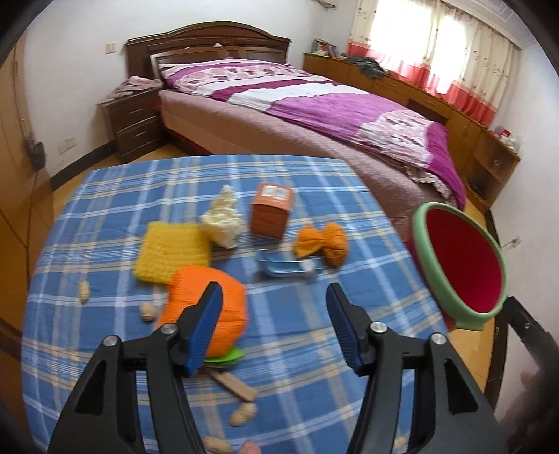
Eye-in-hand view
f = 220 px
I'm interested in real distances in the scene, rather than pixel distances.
distance from the point at <243, 396> to the point at <365, 88> is roughly 3275 mm
Depth-wise, of the point at <365, 88> and the point at <319, 377>, the nearer is the point at <319, 377>.
The distance from the camera to the point at <385, 72> is 2177 mm.
The point at <365, 170> and the point at <291, 151> differ in depth, and the closer of them is the point at <365, 170>.
In camera coordinates, the point at <243, 396> has a depth of 136 mm.
Along the camera's viewing axis, the point at <353, 129> is 721 mm out.
